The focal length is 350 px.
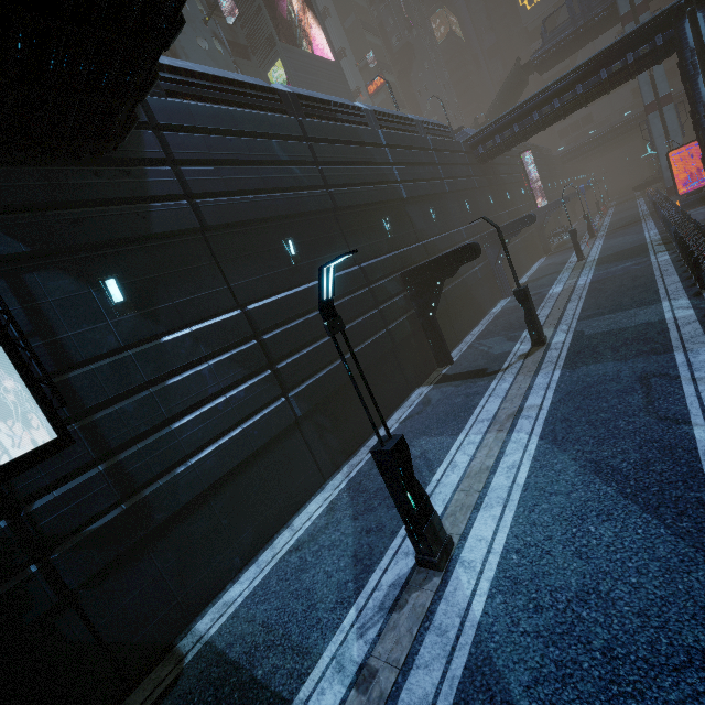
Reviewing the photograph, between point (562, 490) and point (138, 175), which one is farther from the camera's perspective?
point (138, 175)

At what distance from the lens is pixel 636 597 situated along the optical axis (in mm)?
4629

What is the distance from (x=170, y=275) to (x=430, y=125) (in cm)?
2275

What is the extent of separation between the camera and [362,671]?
519cm

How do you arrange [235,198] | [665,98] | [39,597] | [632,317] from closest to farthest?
[39,597] → [235,198] → [632,317] → [665,98]

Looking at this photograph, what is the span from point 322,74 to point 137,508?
4119 cm

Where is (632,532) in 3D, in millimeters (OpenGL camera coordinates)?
(4343, -2790, -5461)

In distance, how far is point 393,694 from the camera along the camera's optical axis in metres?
4.78

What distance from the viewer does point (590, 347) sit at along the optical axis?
480 inches

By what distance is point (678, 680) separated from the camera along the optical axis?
12.3ft

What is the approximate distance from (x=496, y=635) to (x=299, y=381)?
301 inches

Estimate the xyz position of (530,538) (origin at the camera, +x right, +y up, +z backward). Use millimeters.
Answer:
(3097, -3231, -6137)

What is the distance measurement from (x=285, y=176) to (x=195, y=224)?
4345mm

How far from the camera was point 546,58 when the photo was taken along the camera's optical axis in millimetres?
41625

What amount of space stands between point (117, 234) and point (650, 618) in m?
11.4

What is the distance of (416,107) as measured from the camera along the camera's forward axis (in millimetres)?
74875

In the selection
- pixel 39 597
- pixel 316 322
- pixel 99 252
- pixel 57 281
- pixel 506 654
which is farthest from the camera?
pixel 316 322

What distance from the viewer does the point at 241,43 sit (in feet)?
105

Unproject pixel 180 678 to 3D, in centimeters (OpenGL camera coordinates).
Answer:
(-317, -599, -649)

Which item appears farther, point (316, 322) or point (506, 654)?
point (316, 322)

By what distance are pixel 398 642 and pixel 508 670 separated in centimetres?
162

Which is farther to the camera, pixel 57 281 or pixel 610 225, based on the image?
pixel 610 225

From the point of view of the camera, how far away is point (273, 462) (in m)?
9.93
